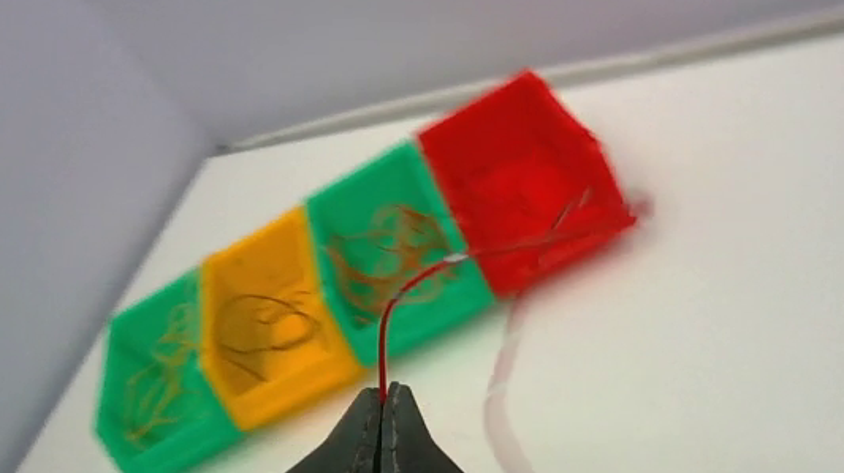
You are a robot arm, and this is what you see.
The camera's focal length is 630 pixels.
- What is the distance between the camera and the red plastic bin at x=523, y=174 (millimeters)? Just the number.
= 579
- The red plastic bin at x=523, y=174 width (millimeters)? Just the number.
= 116
